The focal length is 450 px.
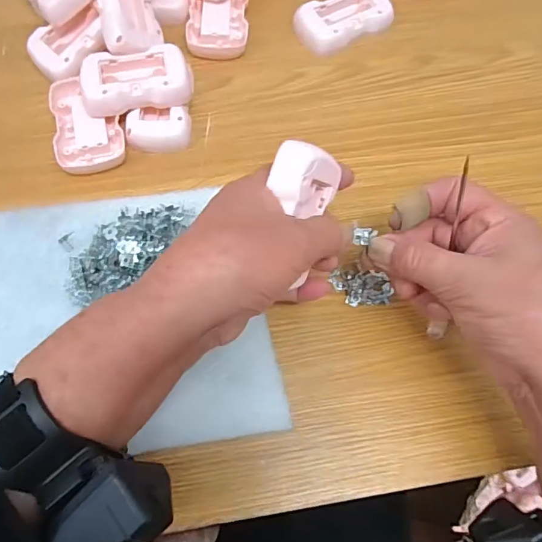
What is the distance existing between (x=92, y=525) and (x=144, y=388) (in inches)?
2.32

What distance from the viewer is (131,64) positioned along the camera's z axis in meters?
0.370

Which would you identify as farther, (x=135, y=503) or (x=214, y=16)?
(x=214, y=16)

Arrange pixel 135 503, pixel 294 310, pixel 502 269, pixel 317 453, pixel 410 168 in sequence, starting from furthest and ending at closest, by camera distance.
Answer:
pixel 410 168
pixel 294 310
pixel 317 453
pixel 502 269
pixel 135 503

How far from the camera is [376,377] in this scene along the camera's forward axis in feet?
1.047

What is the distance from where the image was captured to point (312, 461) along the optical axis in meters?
0.293

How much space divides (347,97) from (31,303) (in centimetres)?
30.8

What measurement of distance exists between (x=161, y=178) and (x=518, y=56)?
13.74 inches

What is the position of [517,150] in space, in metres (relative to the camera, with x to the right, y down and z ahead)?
(0.205, -0.100, 0.408)

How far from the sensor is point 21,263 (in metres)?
0.321

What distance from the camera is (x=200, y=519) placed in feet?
0.893

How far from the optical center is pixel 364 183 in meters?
0.375

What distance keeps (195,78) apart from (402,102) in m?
0.180

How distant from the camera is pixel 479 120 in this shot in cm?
41.3

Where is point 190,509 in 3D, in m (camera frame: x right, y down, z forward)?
(-0.051, 0.148, 0.273)

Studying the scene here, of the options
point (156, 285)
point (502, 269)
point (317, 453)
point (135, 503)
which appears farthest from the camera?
point (317, 453)

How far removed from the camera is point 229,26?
42.0cm

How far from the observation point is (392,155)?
0.386m

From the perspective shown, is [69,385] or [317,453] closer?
[69,385]

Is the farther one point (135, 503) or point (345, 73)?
point (345, 73)

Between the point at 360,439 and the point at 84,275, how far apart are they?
0.219 meters

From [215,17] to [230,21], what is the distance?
0.014 m

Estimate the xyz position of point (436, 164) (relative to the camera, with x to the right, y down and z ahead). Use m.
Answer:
(0.132, -0.086, 0.385)
